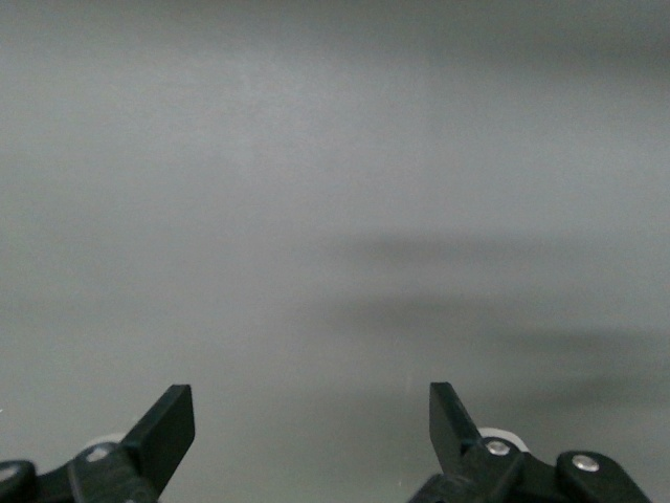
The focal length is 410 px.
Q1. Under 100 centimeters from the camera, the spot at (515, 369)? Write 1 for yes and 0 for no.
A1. 1

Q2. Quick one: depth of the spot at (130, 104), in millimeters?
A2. 463 millimeters

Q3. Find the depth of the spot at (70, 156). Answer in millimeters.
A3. 478 millimeters

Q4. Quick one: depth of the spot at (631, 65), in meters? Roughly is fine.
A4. 0.45 meters

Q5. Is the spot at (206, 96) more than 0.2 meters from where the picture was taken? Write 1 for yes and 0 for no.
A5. 1

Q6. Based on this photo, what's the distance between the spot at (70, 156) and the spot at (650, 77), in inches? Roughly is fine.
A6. 27 inches

